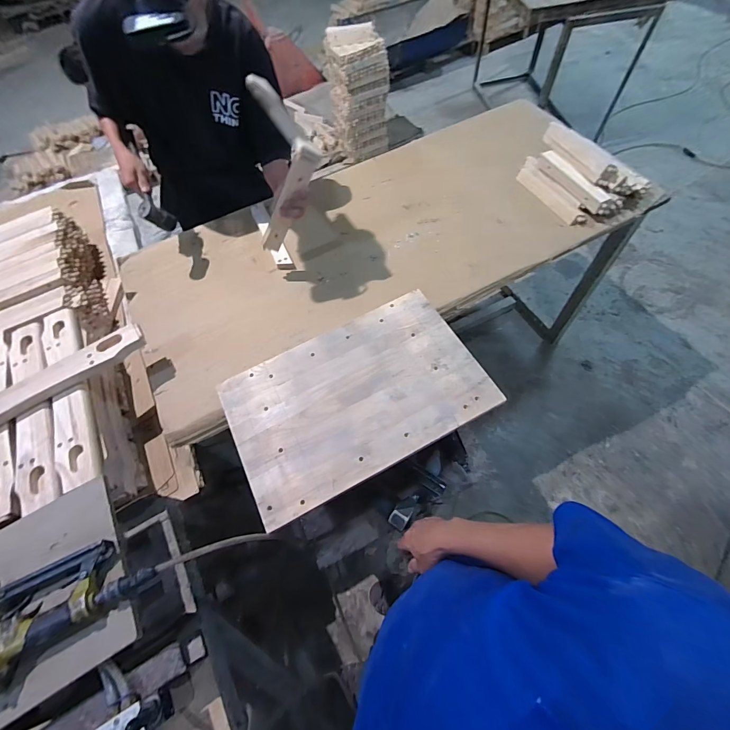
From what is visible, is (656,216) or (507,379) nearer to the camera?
(507,379)

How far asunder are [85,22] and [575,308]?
1.76 meters

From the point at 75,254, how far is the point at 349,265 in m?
0.86

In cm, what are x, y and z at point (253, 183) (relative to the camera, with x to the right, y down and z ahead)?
(-34.8, -56.9, 110.7)

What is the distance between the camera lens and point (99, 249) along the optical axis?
1.27 meters

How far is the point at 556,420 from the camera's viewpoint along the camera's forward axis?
1574 millimetres

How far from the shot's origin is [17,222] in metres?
1.09

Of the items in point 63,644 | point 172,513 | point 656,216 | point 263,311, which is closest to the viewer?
point 63,644

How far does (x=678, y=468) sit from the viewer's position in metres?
1.41

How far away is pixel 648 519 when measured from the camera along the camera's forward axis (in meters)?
1.32

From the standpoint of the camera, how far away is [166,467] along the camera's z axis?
86.3 centimetres

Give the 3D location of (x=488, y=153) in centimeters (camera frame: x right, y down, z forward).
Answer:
(40.6, -69.7, 116.3)

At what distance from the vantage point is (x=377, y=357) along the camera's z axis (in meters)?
0.84

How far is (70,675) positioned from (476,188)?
1.38 metres

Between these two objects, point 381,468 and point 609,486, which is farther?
point 609,486

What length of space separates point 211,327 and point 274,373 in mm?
256

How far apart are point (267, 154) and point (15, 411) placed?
2.923 ft

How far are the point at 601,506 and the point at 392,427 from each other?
1.13m

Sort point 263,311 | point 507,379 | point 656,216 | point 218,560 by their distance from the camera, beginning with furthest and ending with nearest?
point 656,216 > point 507,379 > point 218,560 > point 263,311

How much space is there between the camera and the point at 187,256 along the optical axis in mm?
1071

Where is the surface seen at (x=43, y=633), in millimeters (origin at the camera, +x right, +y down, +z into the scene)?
(-444, 371, 488)

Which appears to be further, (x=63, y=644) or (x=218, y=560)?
(x=218, y=560)

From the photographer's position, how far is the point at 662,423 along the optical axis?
1.51m
